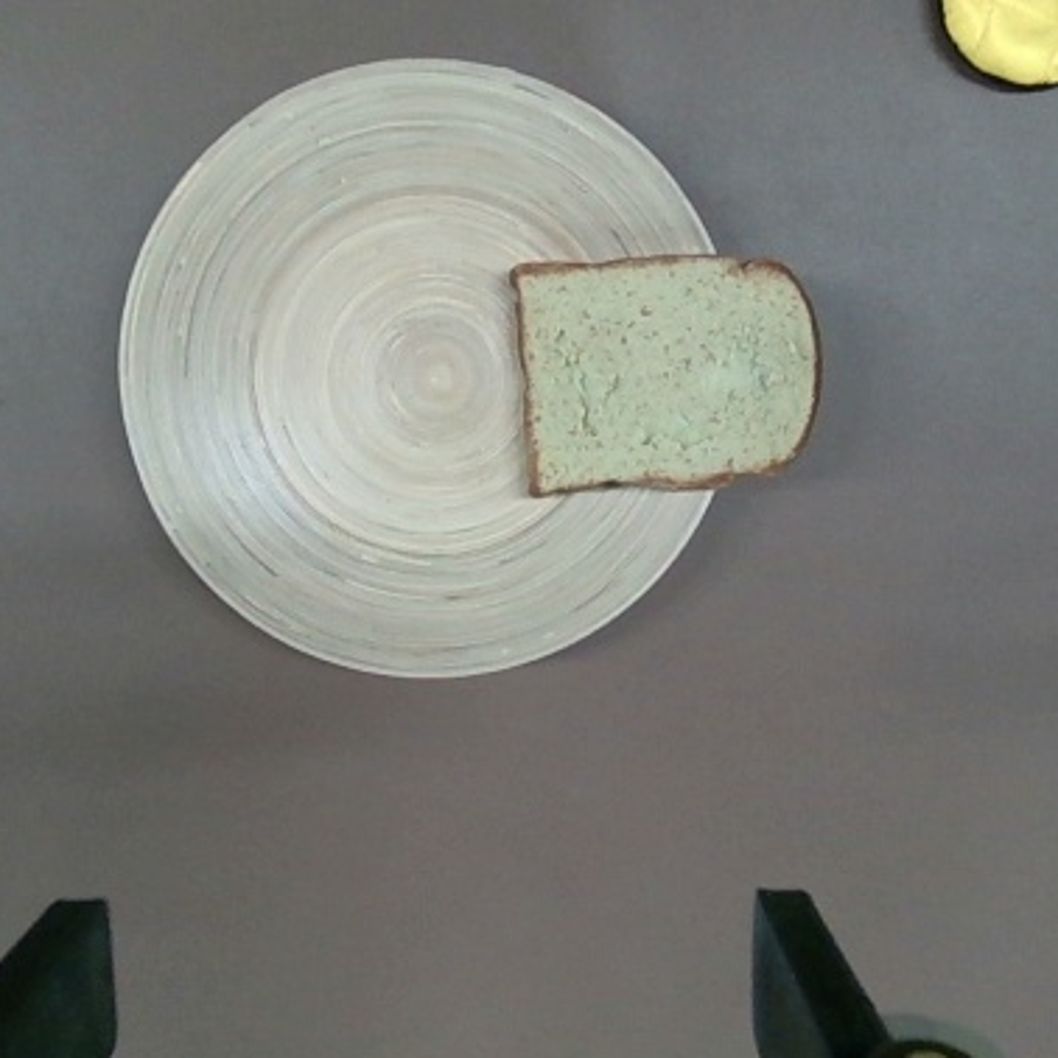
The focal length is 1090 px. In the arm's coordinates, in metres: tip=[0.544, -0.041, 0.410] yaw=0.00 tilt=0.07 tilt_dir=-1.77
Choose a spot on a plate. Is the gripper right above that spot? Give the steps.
Plate: pixel (320, 379)
Going straight down, the gripper lands at: (498, 500)
Offset right in the picture ≈ -0.090 m
Offset up in the picture ≈ 0.065 m
Picture right, in the arm's axes = (cos(yaw), sin(yaw)) = (cos(0.00), sin(0.00)) = (1.000, 0.000)
Picture up, in the arm's axes = (-sin(yaw), cos(yaw)) = (0.000, 1.000)
Move = offset right * picture right + offset up * picture up = -0.090 * (1.000, 0.000) + 0.065 * (0.000, 1.000) = (-0.090, 0.065) m
Target = tip + move = (0.544, -0.041) + (-0.090, 0.065) = (0.454, 0.024) m
Length of the move = sqrt((-0.090)^2 + 0.065^2) = 0.111 m
Lined up (within 0.02 m)? 0.111 >= 0.02, so no
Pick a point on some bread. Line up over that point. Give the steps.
Bread: pixel (675, 365)
Going straight down, the gripper lands at: (498, 500)
Offset right in the picture ≈ 0.086 m
Offset up in the picture ≈ 0.070 m
Picture right, in the arm's axes = (cos(yaw), sin(yaw)) = (cos(0.00), sin(0.00)) = (1.000, 0.000)
Picture up, in the arm's axes = (-sin(yaw), cos(yaw)) = (0.000, 1.000)
Move = offset right * picture right + offset up * picture up = 0.086 * (1.000, 0.000) + 0.070 * (0.000, 1.000) = (0.086, 0.070) m
Target = tip + move = (0.544, -0.041) + (0.086, 0.070) = (0.630, 0.029) m
Length of the move = sqrt(0.086^2 + 0.070^2) = 0.111 m
Already lined up (within 0.02 m)? 0.111 >= 0.02, so no
